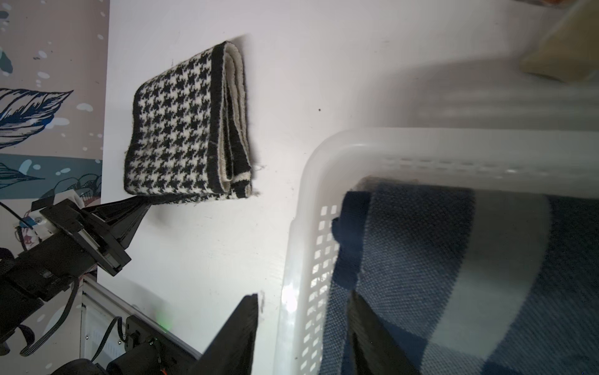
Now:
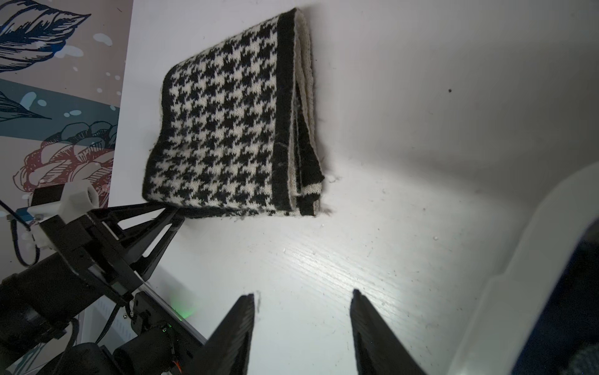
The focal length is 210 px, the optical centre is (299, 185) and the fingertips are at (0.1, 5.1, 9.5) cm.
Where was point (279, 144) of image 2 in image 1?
[211, 142]
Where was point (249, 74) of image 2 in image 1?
[194, 90]
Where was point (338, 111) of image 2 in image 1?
[260, 115]
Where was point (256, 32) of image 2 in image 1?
[198, 59]
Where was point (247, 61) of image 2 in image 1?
[192, 81]
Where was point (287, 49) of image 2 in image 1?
[217, 72]
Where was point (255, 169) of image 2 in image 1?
[196, 162]
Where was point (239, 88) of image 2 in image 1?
[187, 101]
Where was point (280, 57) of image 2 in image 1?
[212, 78]
